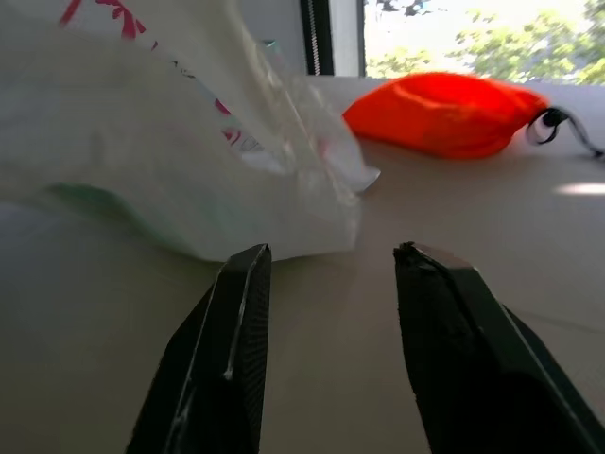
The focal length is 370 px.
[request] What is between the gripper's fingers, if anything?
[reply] Nothing, it's empty
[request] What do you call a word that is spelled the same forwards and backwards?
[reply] It is called a palindrome.
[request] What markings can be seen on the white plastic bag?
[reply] It has reddish-pink printed markings on it.
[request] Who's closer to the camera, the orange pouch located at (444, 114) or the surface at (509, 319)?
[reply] the surface at (509, 319)
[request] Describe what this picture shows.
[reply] Two black gripper fingers are open over a pale surface, with a white plastic bag on the left, a bright orange pouch with a dark cord at the back, and greenery visible through a window.
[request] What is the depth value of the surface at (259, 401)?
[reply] approx. 3.0 inches
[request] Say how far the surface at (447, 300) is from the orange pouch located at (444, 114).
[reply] approx. 11.6 inches
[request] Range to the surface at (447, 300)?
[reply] approx. 2.7 inches
